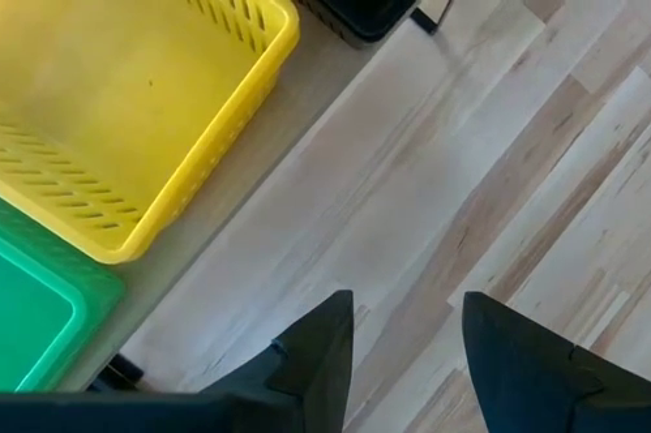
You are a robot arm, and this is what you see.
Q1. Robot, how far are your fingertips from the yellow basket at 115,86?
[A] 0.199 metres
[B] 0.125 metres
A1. [A]

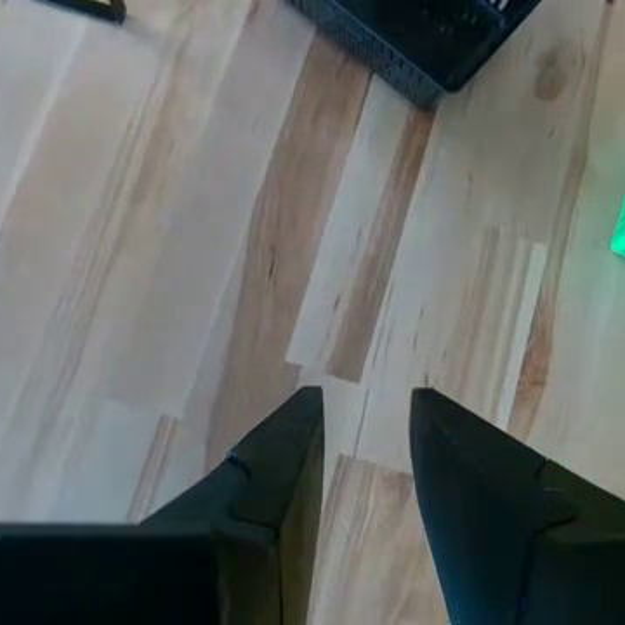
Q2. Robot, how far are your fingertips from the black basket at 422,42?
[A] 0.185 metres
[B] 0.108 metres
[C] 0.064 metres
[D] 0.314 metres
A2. [D]

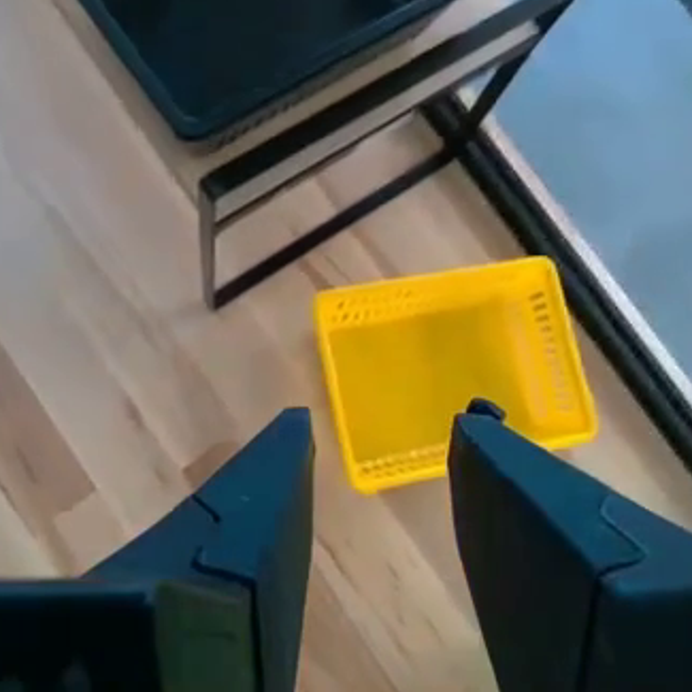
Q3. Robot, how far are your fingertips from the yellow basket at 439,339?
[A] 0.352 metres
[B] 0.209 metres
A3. [A]

